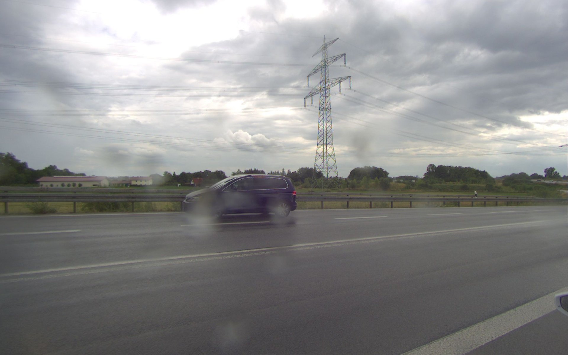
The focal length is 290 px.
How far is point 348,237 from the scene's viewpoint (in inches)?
291

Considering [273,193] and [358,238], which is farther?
[273,193]

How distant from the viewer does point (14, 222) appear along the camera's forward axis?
26.1 feet

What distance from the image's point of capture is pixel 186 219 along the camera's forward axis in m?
9.56

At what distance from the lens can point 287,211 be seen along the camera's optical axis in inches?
497

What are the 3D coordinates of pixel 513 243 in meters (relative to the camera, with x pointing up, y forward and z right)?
(-1.48, 6.99, 5.46)

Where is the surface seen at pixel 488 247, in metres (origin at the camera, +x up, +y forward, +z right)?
(-1.45, 6.48, 4.50)

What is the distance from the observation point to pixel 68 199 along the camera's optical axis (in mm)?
11035

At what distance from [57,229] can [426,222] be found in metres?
11.4

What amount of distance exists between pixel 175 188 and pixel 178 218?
3827 mm

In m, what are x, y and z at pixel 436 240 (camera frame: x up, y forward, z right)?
(-1.47, 7.33, 3.78)

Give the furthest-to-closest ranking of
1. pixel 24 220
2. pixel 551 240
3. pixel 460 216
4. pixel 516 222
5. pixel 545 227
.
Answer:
pixel 460 216, pixel 516 222, pixel 545 227, pixel 24 220, pixel 551 240

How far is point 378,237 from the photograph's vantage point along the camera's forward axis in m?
7.46

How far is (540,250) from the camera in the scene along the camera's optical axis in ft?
21.3

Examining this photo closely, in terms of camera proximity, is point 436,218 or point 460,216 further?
point 460,216

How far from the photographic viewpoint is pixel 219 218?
10.3m

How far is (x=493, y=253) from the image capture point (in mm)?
6139

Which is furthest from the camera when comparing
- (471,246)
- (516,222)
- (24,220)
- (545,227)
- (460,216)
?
(460,216)

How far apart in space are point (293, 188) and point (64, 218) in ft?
25.1

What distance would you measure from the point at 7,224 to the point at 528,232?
14791 mm

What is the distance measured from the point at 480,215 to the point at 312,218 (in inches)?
322

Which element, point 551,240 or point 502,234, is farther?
point 502,234

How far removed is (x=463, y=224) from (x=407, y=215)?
9.07 ft
